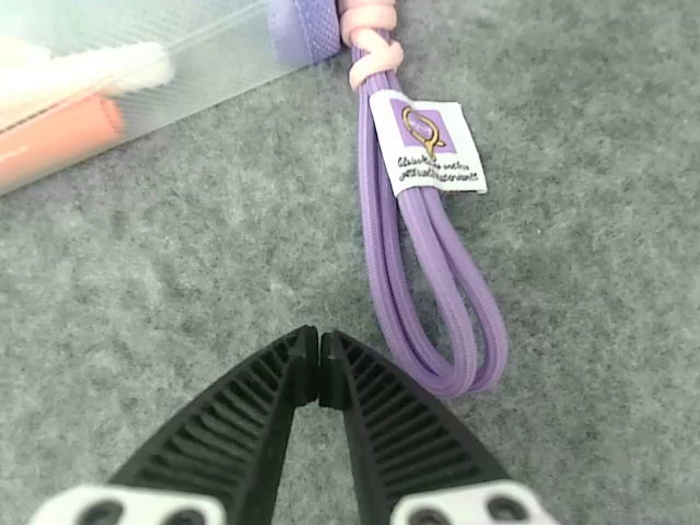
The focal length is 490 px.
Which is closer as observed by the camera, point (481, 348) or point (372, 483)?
point (372, 483)

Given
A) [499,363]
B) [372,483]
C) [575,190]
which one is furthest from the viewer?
[575,190]

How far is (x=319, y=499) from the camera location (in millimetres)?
131

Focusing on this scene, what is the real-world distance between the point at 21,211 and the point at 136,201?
31 millimetres

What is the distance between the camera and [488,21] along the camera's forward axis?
5.66 inches

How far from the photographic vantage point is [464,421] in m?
0.134

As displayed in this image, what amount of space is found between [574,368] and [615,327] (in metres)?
0.016

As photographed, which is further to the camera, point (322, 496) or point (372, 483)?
point (322, 496)

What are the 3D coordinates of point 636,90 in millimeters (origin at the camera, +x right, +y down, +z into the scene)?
(79, -50, 143)

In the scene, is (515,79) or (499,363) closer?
(499,363)

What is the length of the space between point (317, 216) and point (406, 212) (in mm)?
28

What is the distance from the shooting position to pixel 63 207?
136 millimetres

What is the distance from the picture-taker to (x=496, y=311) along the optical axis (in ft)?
0.390

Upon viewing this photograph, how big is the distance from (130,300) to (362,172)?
71 mm

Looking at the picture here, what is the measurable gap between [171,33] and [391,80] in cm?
6.5

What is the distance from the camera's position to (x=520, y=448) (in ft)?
0.437

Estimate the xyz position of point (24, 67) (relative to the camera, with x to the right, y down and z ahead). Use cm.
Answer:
(-9.0, -5.3, 13.2)

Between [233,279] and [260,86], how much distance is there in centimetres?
5.5

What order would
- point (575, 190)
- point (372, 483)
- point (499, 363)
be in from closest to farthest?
point (372, 483), point (499, 363), point (575, 190)

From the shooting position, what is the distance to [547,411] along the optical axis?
0.440ft

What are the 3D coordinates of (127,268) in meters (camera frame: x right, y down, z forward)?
(-0.064, 0.001, 0.135)

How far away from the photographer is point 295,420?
0.434 ft

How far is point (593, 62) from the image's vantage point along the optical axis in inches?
5.66
